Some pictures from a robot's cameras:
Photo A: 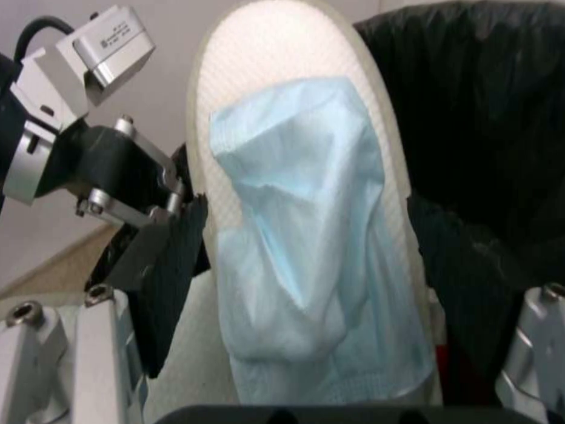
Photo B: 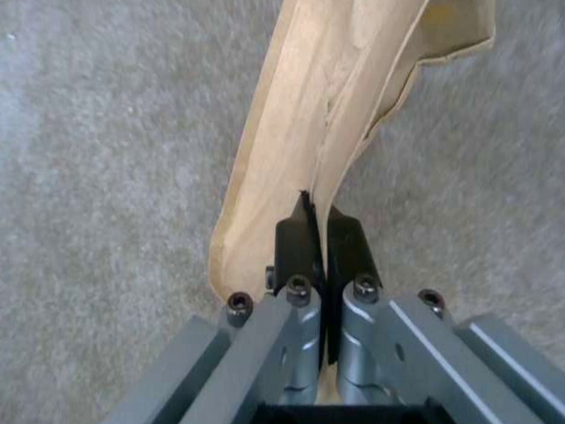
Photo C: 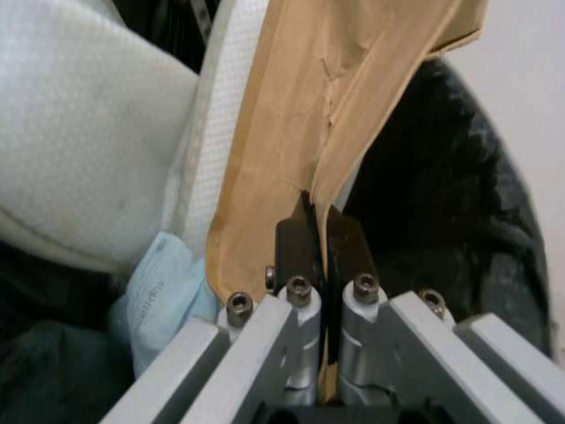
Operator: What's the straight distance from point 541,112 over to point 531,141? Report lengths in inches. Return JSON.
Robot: {"estimate_in": 1.7}
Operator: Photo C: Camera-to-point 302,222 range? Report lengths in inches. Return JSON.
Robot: {"estimate_in": 4.8}
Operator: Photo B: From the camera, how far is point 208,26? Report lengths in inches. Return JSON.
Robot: {"estimate_in": 11.0}
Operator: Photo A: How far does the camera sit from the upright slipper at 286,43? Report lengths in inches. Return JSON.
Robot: {"estimate_in": 6.2}
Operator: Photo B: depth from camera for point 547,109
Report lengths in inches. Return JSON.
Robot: {"estimate_in": 7.8}
